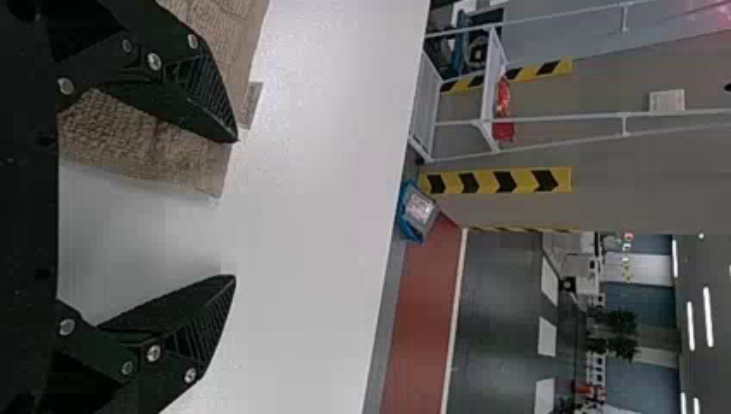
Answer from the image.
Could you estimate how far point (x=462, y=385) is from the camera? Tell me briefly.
Somewhere near 2.87 m.

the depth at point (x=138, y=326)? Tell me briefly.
The depth is 0.15 m.

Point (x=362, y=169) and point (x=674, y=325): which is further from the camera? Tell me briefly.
That's point (x=674, y=325).

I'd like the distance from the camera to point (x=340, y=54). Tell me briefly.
Looks like 0.29 m.

